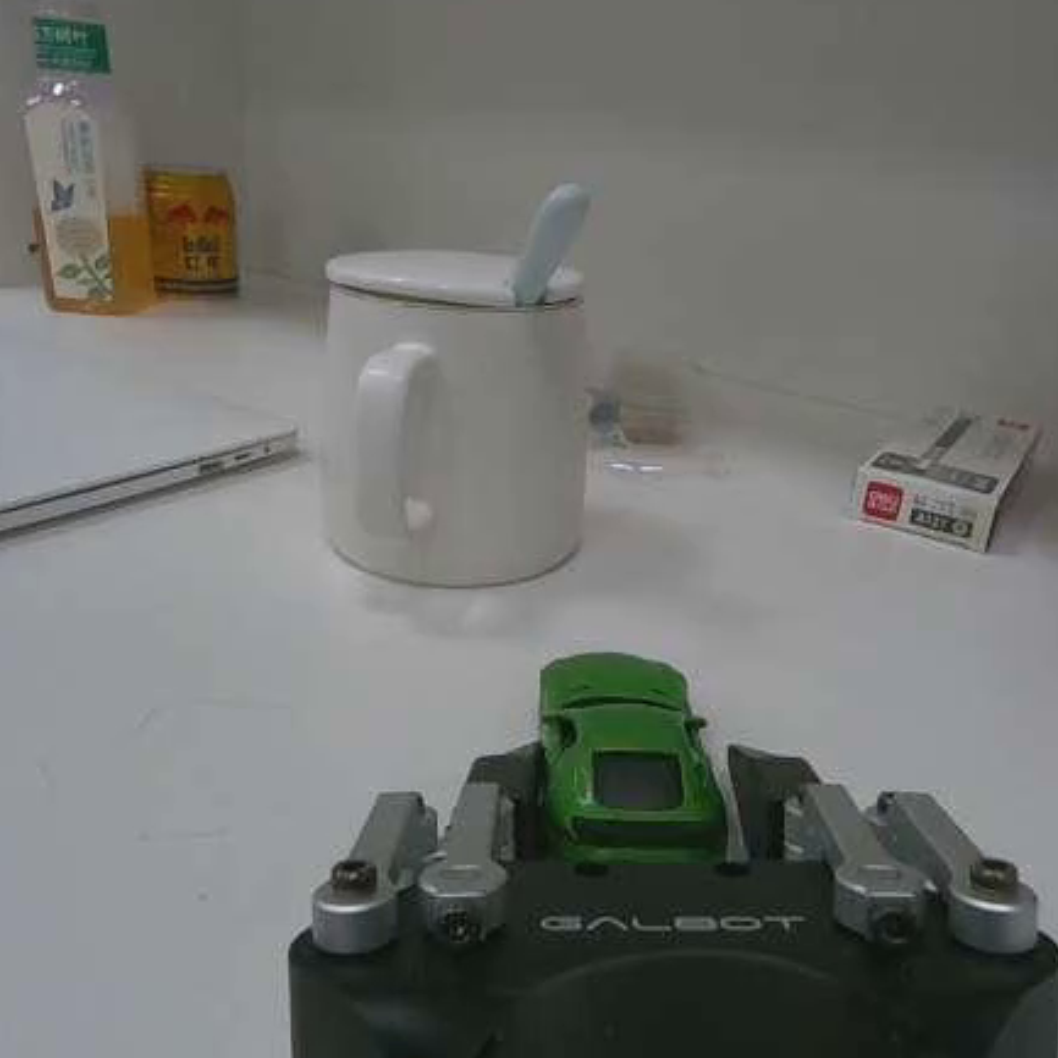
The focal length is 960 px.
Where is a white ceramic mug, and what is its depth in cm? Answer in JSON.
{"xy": [450, 416], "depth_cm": 27.8}
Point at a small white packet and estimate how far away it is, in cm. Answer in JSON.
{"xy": [946, 480], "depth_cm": 38.0}
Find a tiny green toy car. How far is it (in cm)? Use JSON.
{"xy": [626, 753], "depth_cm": 19.8}
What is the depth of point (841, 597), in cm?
32.4
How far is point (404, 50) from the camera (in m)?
0.674
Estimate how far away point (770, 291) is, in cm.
57.1
